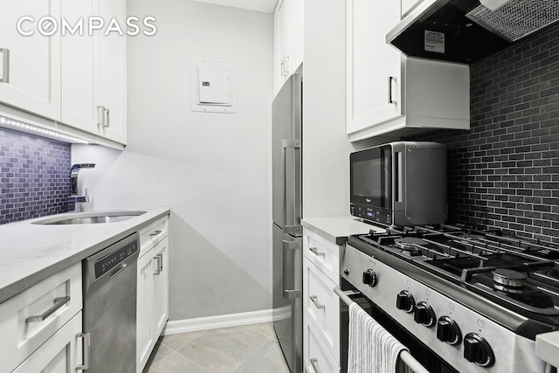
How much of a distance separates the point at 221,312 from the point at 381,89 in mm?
2038

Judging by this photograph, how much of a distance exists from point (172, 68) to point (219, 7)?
63cm

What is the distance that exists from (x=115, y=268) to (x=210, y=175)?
128 centimetres

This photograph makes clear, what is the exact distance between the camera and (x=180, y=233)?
233 centimetres

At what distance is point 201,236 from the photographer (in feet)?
7.77

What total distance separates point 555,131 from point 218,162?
201cm

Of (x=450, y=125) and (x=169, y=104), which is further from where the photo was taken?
(x=169, y=104)

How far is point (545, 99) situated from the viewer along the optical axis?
102cm

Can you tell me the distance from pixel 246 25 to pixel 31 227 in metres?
2.06

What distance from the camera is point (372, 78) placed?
1.46 m

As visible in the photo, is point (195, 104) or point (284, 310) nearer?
point (284, 310)

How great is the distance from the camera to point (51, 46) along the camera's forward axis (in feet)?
4.18

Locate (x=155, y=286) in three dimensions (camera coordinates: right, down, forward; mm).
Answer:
(-796, 647, 1882)

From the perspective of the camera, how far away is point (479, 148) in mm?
1284

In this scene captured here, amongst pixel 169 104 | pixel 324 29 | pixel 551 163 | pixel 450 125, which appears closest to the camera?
pixel 551 163

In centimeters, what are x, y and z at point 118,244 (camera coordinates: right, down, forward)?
(-67, 24, 122)

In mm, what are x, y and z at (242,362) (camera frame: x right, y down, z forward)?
(-240, 1137, 1892)

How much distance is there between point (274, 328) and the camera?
227 cm

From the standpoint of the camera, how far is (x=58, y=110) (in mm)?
1310

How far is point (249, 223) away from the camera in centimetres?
245

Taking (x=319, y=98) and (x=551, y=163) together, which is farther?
(x=319, y=98)

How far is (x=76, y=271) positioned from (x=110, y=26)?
1.72 m

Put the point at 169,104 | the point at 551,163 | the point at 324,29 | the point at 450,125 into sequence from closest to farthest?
1. the point at 551,163
2. the point at 450,125
3. the point at 324,29
4. the point at 169,104
